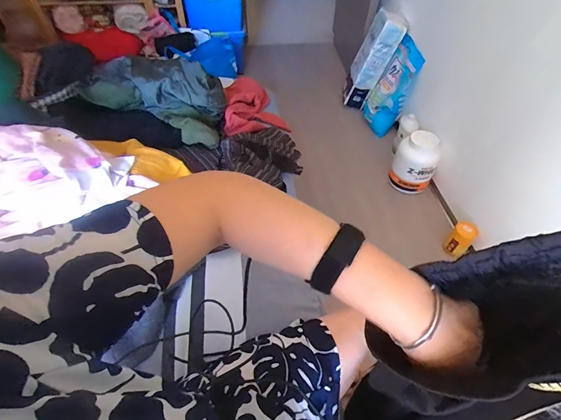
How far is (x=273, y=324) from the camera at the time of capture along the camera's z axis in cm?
71.8

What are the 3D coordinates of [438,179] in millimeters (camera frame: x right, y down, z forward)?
(958, -186, 1920)

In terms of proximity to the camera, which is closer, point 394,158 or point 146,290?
point 146,290

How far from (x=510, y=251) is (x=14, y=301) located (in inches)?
12.21

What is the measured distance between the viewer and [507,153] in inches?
64.71

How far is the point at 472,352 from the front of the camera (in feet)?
0.919

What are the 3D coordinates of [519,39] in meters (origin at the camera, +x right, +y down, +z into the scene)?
(1.172, -0.841, 1.552)

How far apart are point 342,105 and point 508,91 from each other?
2.854 ft

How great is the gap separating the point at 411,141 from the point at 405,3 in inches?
36.84

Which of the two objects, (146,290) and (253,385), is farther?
(253,385)

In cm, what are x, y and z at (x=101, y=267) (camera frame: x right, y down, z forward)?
(-12.3, 3.9, 21.6)

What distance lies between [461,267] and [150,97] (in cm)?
86.8

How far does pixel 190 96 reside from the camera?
85.7cm

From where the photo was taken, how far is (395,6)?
178.5 centimetres

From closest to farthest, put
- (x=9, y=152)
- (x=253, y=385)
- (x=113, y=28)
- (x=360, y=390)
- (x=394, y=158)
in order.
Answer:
(x=253, y=385) < (x=9, y=152) < (x=360, y=390) < (x=394, y=158) < (x=113, y=28)

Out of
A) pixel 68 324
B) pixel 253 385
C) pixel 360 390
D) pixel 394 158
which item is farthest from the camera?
pixel 394 158

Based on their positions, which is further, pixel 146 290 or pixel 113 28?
pixel 113 28

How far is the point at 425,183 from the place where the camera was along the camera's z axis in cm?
148.4

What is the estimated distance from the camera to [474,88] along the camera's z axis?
1.767 meters

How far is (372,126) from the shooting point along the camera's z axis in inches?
70.71

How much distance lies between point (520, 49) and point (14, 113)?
6.815ft

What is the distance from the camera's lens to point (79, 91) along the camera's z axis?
0.889 metres

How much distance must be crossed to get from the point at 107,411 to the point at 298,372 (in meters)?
0.377
